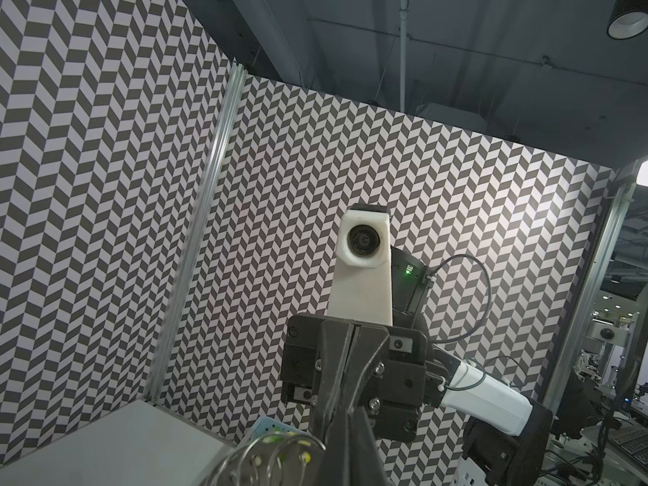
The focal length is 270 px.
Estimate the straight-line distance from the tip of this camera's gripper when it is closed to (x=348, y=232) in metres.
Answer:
0.117

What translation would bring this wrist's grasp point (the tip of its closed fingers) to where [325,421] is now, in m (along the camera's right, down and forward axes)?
(-0.005, 0.018, 0.026)

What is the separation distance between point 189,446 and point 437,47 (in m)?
3.112

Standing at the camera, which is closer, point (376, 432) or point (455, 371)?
point (376, 432)

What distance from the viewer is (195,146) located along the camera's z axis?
0.702 m

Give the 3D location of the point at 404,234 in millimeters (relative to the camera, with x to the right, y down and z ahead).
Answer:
(203, -17, 666)

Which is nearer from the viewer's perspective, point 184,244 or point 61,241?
point 61,241

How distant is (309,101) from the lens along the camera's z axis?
0.736 m

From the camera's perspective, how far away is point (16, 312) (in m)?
0.467

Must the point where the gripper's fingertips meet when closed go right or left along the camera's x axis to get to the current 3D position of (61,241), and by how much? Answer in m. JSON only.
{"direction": "left", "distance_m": 0.455}

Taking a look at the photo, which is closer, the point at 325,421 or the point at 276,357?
the point at 325,421

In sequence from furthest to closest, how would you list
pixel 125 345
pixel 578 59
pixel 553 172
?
pixel 578 59
pixel 125 345
pixel 553 172

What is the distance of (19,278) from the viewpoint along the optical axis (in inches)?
18.04

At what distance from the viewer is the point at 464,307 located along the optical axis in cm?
62.2

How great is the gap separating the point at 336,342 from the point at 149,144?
609 mm

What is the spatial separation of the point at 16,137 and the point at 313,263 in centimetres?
53.4

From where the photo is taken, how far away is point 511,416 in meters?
0.323

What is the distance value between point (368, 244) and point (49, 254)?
1.881 feet

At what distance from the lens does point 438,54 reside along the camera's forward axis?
2560 millimetres

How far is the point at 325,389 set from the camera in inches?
5.21

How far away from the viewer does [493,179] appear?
631mm

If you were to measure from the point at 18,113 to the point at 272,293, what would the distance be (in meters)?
0.517

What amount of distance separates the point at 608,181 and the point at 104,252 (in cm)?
107.9

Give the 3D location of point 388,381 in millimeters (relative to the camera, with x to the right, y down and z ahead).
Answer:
(46, 92, 184)

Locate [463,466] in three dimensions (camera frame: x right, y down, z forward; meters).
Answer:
(0.209, 0.313, 0.376)

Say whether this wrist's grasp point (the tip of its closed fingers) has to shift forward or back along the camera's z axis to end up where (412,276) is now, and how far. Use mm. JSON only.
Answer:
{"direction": "forward", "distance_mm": 185}

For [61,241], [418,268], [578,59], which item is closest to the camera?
[418,268]
